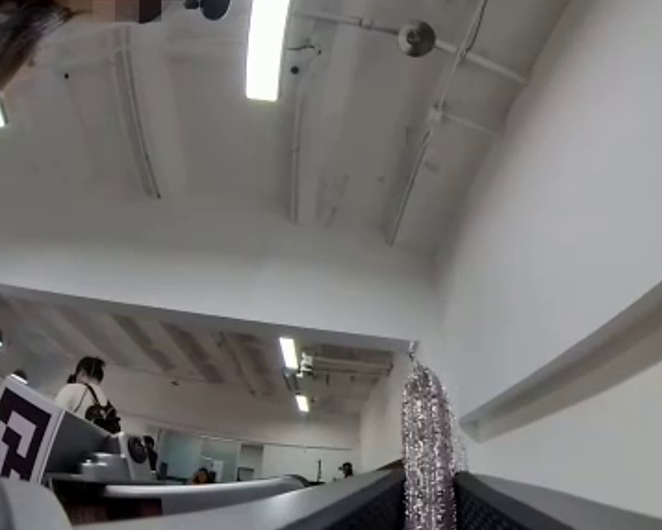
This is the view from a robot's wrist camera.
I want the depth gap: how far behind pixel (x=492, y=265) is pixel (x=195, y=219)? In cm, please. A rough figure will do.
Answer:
131 cm more distance.
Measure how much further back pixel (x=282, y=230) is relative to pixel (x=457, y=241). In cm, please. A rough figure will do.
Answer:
That's about 66 cm.
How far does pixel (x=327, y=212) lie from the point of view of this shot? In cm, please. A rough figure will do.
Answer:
273 cm or so.
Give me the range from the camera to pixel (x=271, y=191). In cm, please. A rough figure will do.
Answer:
I'd estimate 280 cm.
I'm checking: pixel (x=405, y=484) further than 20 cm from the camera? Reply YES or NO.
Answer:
NO.
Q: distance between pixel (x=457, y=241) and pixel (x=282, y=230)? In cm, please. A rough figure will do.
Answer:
roughly 153 cm
